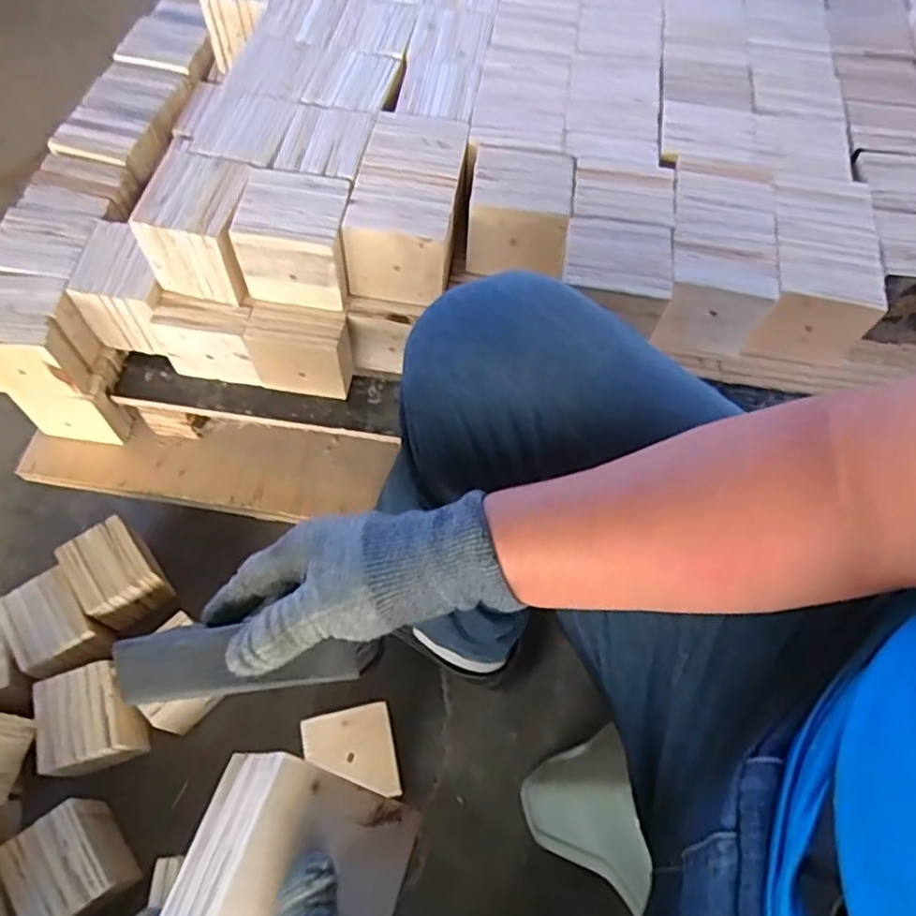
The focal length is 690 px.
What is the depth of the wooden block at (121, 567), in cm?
83.1
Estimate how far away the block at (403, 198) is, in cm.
66.7
